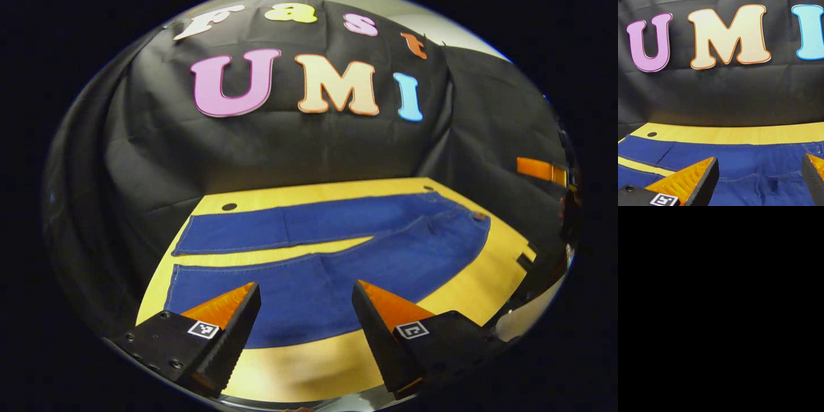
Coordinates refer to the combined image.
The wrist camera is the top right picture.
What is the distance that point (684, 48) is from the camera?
0.712 meters

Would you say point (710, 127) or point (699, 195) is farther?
point (710, 127)

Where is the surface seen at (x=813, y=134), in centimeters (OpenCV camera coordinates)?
(37.5, 15.9, 59.9)

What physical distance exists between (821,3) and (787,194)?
0.905 m

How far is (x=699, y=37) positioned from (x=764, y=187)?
0.683 meters

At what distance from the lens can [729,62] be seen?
70.0cm

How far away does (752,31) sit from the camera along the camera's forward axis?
641mm

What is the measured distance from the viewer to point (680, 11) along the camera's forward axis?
65.3 centimetres

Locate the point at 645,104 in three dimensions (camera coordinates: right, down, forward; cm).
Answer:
(-41.1, 2.1, 81.8)

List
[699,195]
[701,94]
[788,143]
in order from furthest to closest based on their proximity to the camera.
[701,94]
[788,143]
[699,195]

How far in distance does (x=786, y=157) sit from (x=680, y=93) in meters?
0.567

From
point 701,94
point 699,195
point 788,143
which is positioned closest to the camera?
point 699,195

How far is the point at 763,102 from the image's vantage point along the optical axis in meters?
0.750

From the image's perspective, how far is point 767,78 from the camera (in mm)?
705

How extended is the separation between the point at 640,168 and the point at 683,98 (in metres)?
0.432

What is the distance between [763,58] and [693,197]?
0.684 metres

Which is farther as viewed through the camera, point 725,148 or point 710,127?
point 710,127

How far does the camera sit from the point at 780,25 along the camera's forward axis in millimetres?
618

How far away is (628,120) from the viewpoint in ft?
2.741

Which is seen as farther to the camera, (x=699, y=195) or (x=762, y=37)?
(x=762, y=37)

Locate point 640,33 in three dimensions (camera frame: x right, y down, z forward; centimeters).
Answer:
(-40.0, -34.1, 64.3)

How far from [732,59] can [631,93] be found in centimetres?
55.3

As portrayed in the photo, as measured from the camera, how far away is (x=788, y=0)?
57.5 cm
